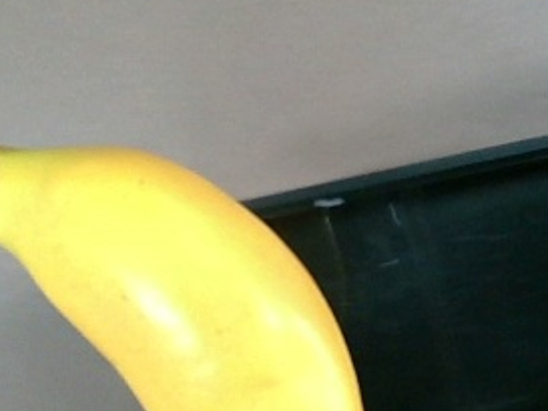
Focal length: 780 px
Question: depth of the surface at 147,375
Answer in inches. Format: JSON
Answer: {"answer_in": 5.2}

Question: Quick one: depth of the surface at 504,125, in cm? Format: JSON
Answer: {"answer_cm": 33.6}

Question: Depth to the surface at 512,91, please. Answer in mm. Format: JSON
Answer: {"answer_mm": 335}

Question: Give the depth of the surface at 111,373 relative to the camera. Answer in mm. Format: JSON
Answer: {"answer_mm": 354}

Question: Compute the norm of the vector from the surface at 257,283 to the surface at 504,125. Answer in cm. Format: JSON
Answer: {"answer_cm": 23.6}

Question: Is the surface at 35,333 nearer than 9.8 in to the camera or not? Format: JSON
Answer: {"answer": false}

